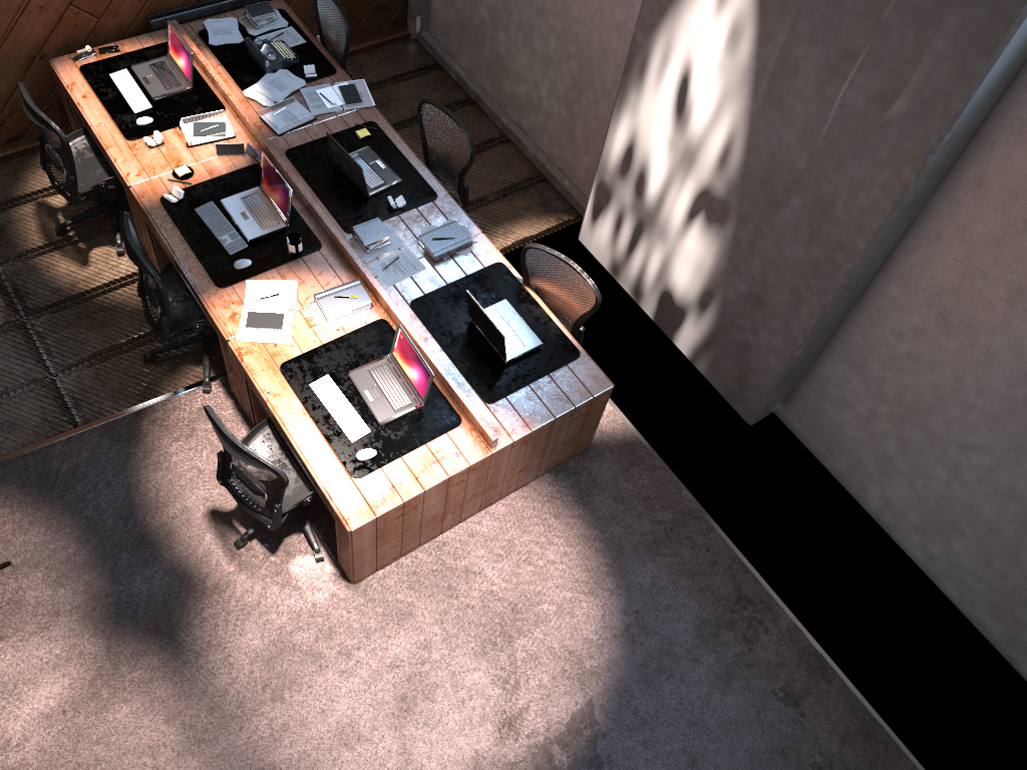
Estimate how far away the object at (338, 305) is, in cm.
518.2
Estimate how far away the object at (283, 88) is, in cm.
619.5
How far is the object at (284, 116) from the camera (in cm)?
602.3
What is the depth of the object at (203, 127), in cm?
585.3
